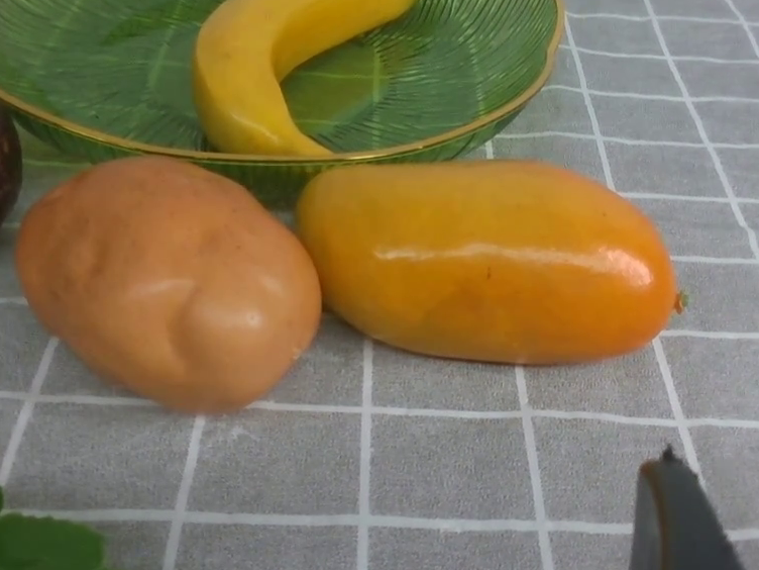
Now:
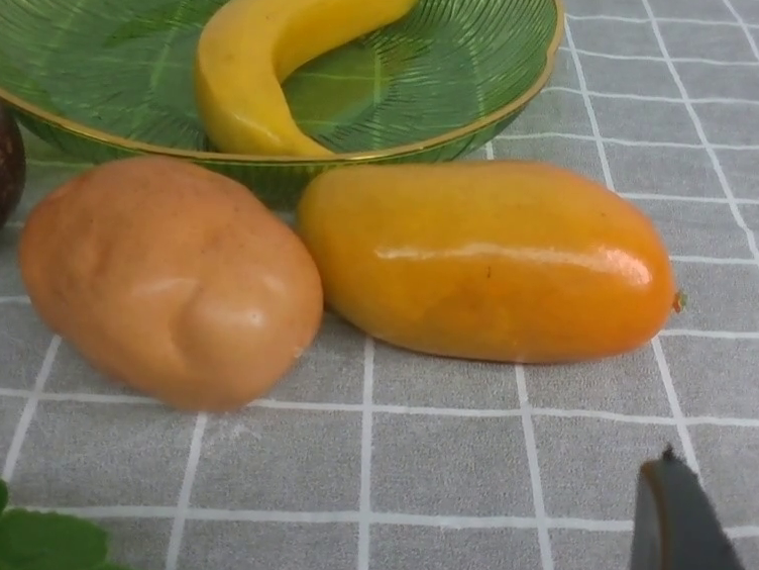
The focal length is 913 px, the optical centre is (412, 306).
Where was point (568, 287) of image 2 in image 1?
[569, 288]
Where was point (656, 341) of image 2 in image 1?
[657, 341]
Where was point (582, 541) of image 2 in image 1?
[583, 544]
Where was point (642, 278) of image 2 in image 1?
[643, 278]
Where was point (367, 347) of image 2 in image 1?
[366, 348]
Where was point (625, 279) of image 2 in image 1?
[626, 280]
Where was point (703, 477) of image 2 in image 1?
[705, 479]
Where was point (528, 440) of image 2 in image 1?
[528, 442]
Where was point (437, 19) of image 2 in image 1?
[437, 17]
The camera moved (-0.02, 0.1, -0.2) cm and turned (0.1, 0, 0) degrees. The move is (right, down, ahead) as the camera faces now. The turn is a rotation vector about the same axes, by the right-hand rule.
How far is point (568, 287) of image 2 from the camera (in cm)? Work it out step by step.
Match in image 1: (569, 288)
Lens distortion: small
Corrected for the turn = (569, 288) rotated by (-0.1, 0, 0) degrees = (569, 290)
Disparity in y = 290 - 287 = 3 px, too small to triangulate
Depth by eye: about 26.6 cm
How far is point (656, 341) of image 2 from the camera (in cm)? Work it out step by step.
Match in image 1: (657, 341)
Lens distortion: small
Corrected for the turn = (657, 341) rotated by (-0.1, 0, 0) degrees = (657, 343)
Disparity in y = 343 - 341 = 2 px, too small to triangulate
Depth by eye: about 30.9 cm
